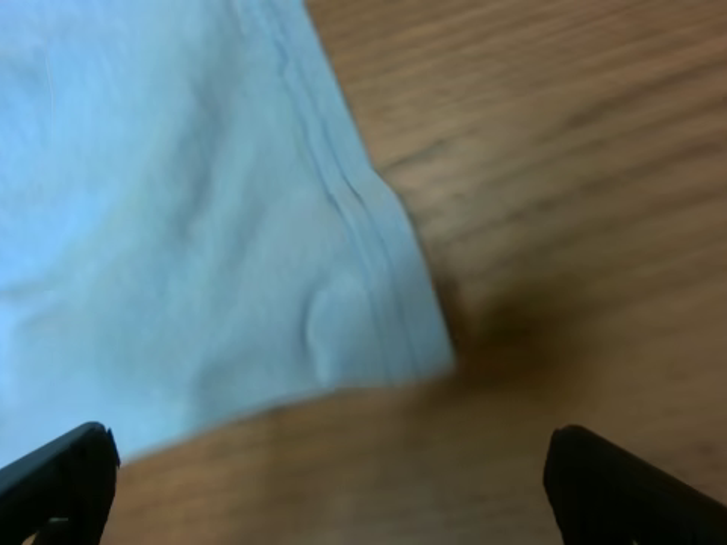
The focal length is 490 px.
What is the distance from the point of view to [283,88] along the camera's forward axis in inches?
6.06

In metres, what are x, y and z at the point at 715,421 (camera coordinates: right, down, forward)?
(0.092, 0.039, 0.134)

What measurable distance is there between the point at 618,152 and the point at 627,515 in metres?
0.10

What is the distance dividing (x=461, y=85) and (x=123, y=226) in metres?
0.12

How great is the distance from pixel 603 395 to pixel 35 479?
133 millimetres

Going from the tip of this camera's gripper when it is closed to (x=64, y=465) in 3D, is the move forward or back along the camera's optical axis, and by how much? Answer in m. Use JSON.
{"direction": "back", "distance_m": 0.020}

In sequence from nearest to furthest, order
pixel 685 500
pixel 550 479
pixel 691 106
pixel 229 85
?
1. pixel 685 500
2. pixel 550 479
3. pixel 691 106
4. pixel 229 85

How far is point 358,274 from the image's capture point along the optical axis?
0.491ft

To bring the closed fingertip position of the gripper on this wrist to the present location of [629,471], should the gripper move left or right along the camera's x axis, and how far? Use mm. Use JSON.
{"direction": "right", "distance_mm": 46}

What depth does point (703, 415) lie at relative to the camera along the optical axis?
0.443 ft

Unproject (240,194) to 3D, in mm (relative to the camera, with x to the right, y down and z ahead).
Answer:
(-40, -25, 156)

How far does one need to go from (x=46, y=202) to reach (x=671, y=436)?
0.21m

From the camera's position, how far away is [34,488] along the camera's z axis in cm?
6.7

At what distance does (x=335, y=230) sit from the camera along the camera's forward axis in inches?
5.94

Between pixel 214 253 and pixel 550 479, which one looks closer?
pixel 550 479

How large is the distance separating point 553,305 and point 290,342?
0.08m

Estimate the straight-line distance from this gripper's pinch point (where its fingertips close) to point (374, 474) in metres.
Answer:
0.06

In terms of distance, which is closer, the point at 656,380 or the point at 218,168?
the point at 656,380

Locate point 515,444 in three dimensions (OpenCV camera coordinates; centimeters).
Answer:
(4.3, 4.9, 14.2)

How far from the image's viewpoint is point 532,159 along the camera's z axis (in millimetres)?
142

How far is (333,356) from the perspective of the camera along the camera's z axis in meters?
0.15

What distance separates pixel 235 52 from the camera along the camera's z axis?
15.7 cm

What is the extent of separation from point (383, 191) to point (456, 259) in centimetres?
3.0

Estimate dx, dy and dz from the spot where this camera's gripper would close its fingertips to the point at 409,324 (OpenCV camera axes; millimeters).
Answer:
(20, -19, 52)

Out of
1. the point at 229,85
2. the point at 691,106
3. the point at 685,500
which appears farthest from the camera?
the point at 229,85

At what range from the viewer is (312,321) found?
0.15 m
